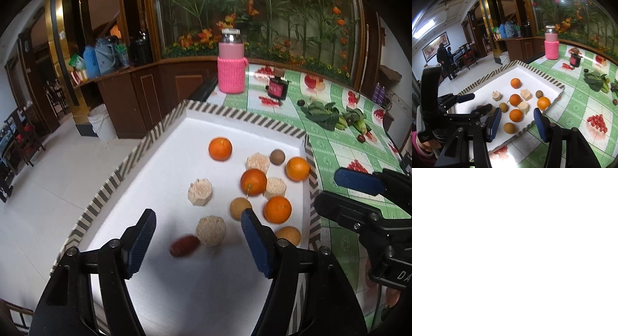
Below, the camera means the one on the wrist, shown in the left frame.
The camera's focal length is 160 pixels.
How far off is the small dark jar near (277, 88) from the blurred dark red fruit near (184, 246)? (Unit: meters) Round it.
About 0.43 metres.
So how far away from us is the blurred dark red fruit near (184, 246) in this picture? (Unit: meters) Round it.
The blurred dark red fruit near (184, 246) sits about 0.14 metres away.
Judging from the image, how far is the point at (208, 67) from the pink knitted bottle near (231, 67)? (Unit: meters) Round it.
That's roughly 0.87 metres.
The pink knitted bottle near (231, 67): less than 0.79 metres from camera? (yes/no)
yes
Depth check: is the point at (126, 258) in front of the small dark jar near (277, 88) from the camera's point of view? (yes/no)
yes
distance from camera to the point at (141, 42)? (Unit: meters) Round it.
That's 0.90 metres.
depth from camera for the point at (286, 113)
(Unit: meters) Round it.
That's 0.32 metres.
